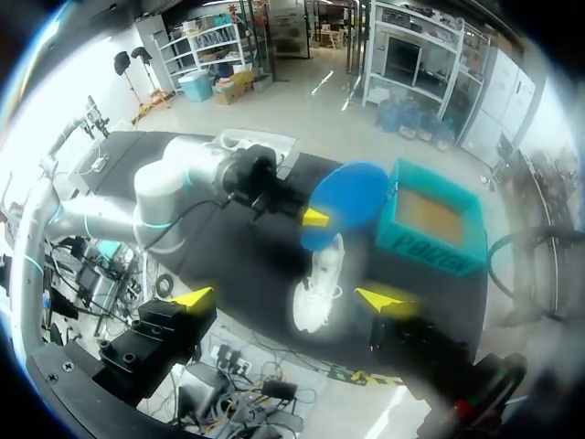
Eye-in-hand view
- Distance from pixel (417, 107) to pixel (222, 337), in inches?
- ~123.1 inches.
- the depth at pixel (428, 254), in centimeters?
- ~48.4 centimeters.
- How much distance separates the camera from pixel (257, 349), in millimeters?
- ~1010 millimeters.
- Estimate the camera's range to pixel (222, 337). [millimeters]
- ~1052 millimeters.
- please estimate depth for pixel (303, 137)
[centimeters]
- ~209.1 centimeters.
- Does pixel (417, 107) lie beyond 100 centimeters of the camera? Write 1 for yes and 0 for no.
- 1
